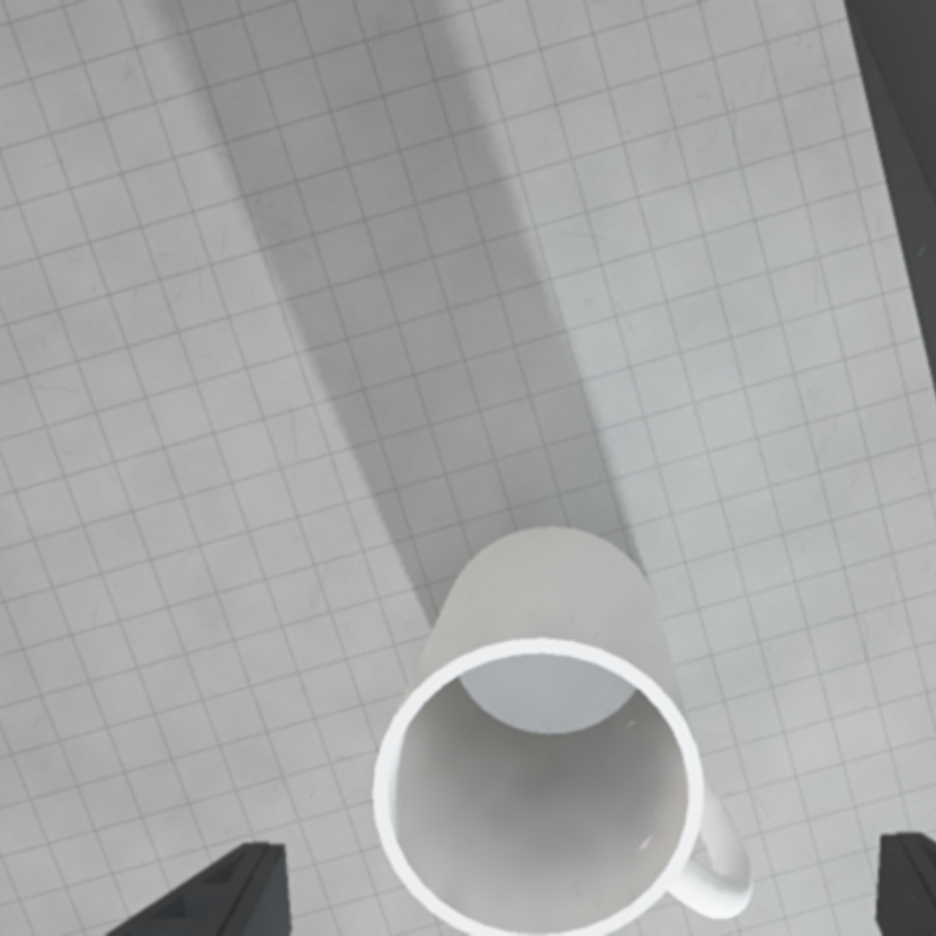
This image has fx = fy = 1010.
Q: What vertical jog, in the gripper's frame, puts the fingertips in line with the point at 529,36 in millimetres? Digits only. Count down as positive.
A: -152
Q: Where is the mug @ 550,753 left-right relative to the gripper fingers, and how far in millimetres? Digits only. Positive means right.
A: -10
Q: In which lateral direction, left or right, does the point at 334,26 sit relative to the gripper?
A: left
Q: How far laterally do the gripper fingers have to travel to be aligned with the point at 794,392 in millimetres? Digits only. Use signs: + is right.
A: 67
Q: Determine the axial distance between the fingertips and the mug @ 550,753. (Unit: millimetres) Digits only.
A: 156
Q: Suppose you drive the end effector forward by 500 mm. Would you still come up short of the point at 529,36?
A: No.
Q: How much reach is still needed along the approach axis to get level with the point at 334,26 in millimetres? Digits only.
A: 188
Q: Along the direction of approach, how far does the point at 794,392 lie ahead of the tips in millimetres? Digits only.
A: 182
